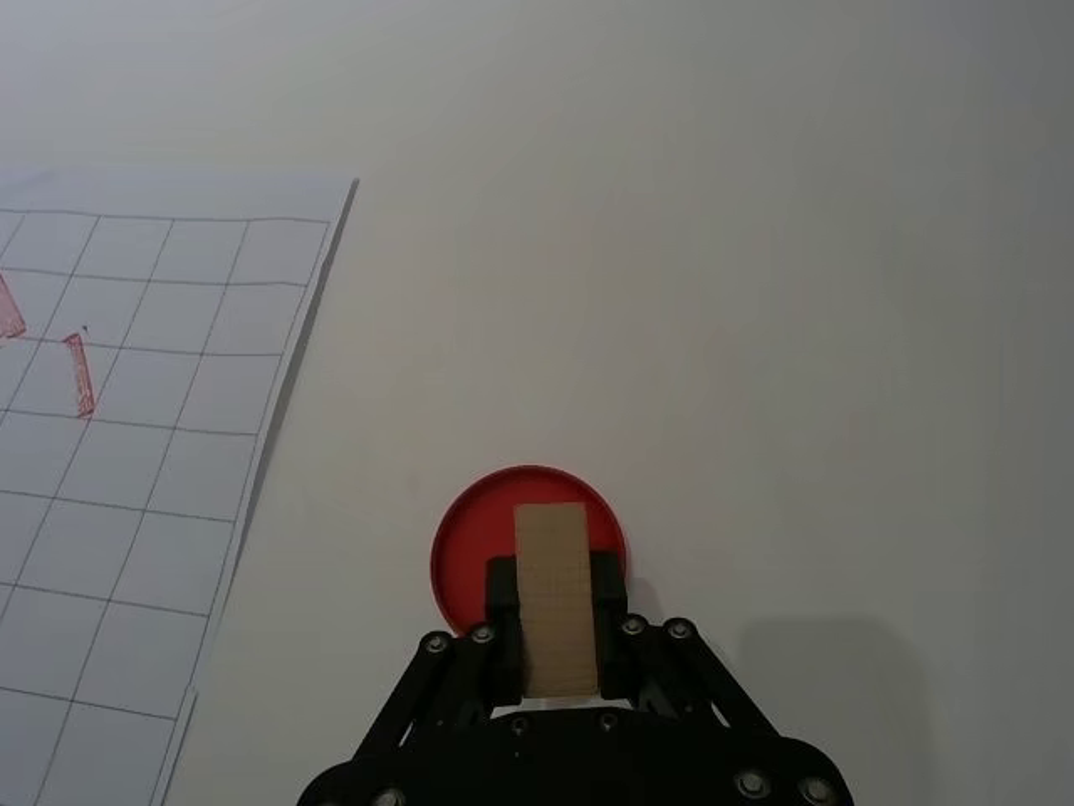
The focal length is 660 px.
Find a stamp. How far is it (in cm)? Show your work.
Position in the image: (554, 598)
Opposite edges: (549, 504), (561, 697)
Span in the image = sqrt((561 - 549)^2 + (697 - 504)^2) = 193 px
Physical span: about 4.6 cm
Distance = focal length * physical span / span in the image = 660 * 4.6 / 193 = 15.7 cm
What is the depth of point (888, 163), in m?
0.271
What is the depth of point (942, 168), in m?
0.268
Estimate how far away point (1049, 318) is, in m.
0.241
